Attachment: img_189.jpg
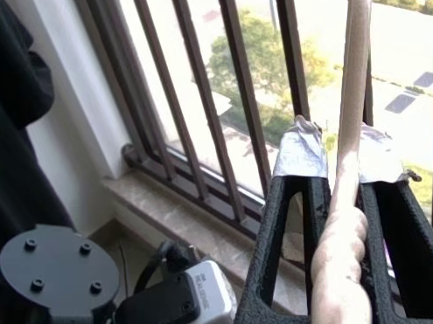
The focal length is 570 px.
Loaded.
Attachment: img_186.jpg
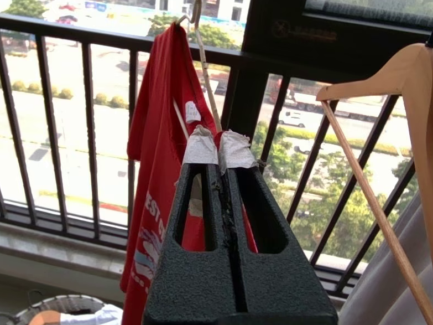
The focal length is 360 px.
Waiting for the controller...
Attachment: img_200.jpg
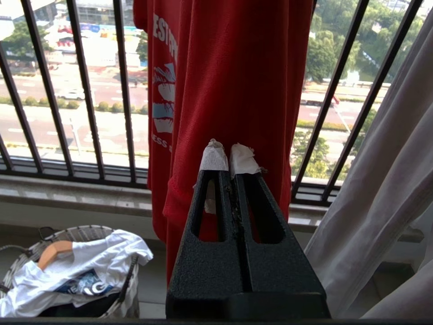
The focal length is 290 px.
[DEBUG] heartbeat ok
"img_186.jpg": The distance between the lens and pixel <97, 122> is 107 centimeters.
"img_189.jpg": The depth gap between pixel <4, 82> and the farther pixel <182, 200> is 78 centimeters.
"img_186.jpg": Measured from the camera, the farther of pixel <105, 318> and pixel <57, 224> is pixel <57, 224>.
